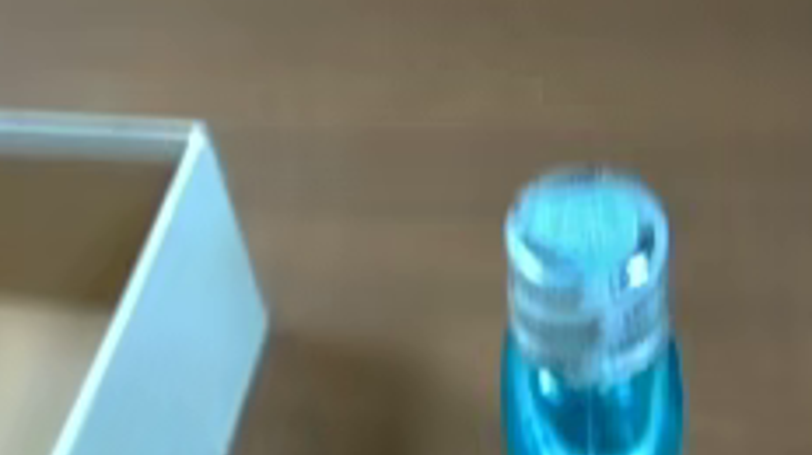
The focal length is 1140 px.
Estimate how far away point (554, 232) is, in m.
0.22
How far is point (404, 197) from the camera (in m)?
0.47
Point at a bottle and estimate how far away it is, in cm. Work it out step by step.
Position in the image: (589, 358)
Endpoints: (505, 437), (680, 437)
Span in the image = 680 - 505 = 175 px
True span ≈ 3.6 cm
Depth = focal length * true span / span in the image = 1140 * 3.6 / 175 = 23.5 cm
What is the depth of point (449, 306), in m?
0.43
